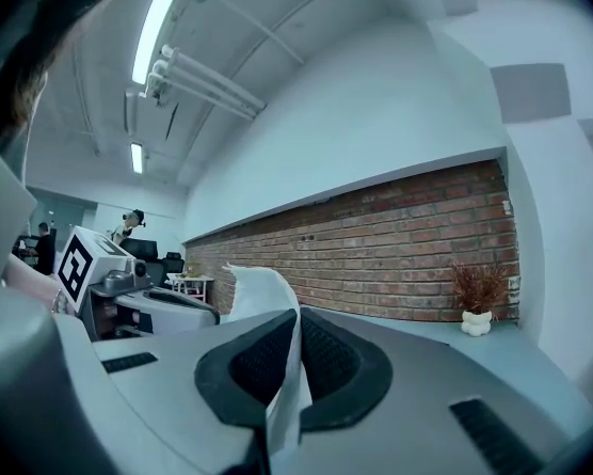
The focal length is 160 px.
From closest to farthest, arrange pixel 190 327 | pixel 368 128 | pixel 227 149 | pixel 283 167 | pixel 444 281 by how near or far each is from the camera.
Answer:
pixel 190 327 < pixel 444 281 < pixel 368 128 < pixel 283 167 < pixel 227 149

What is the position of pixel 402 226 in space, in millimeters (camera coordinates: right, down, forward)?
(508, -47, 687)

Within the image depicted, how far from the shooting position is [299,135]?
107.7 cm

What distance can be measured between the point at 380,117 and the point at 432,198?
0.487 meters

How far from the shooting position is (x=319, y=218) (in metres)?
1.039

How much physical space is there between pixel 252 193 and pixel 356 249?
1046 millimetres

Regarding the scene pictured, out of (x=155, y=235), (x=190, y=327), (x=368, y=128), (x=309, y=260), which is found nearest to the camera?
(x=190, y=327)

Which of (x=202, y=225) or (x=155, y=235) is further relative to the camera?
(x=155, y=235)

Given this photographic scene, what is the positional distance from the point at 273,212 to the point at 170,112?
2747 mm

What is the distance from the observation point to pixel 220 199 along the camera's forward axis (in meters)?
2.014

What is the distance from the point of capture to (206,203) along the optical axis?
2499 mm

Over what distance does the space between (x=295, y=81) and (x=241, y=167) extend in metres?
1.100

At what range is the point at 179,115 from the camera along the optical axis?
1957 mm

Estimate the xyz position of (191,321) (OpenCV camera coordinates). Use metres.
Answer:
(-0.099, 0.080, 0.128)

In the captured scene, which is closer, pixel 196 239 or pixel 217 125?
pixel 217 125

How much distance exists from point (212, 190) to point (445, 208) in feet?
9.001

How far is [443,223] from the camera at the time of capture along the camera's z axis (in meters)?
0.560

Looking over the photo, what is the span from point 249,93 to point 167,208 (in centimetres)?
389.8

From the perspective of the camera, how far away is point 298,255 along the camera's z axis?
1.127m

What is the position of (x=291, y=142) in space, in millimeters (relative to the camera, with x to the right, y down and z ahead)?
(-39, -729, 1122)

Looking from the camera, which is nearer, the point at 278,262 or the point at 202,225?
the point at 278,262

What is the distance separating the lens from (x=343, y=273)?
0.875 metres

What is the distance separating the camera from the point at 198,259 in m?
2.876
